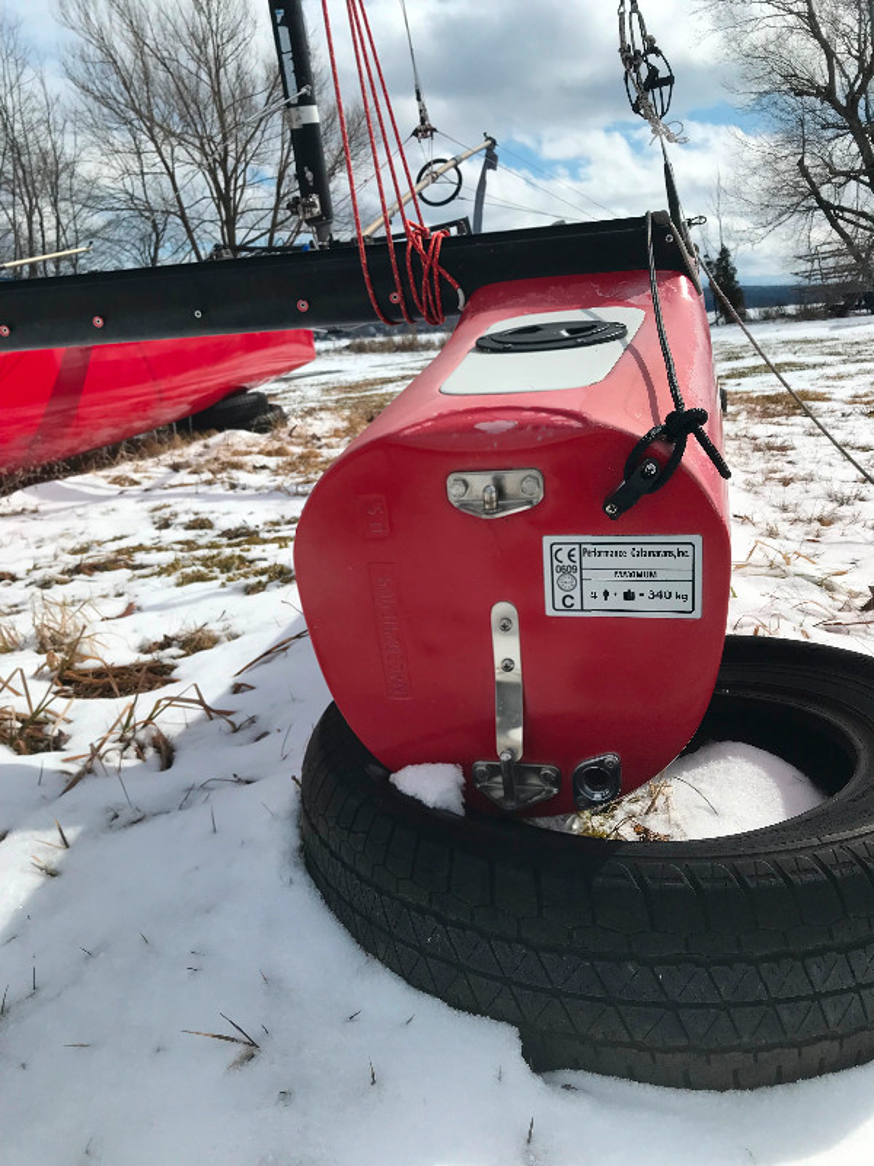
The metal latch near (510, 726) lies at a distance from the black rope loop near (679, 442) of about 23.2 centimeters.
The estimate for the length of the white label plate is 10.0 centimeters.
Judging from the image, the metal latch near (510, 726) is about 14.4 centimeters long.
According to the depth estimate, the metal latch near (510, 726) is 75.9 centimeters from the camera.
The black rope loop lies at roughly 65.6 centimeters from the camera.
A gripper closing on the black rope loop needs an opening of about 6.1 centimeters.
